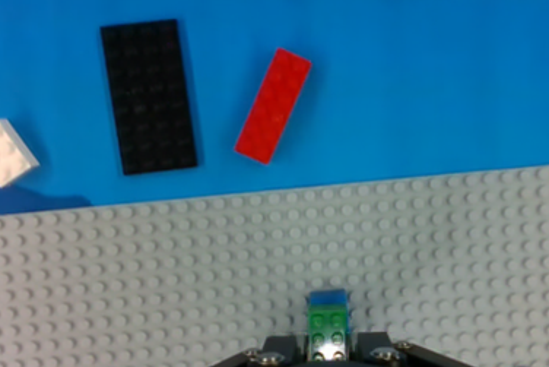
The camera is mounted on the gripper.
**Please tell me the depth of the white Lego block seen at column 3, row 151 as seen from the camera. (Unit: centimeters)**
27.3cm or so.

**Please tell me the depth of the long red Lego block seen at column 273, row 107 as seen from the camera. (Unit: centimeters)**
27.7cm or so.

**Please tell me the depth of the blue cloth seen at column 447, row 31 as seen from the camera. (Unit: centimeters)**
28.6cm or so.

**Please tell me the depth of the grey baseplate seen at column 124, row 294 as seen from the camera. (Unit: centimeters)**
29.1cm or so.

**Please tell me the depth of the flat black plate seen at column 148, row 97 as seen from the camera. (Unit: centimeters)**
28.1cm or so.

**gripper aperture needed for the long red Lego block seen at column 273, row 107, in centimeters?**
I'd put it at 1.5cm.

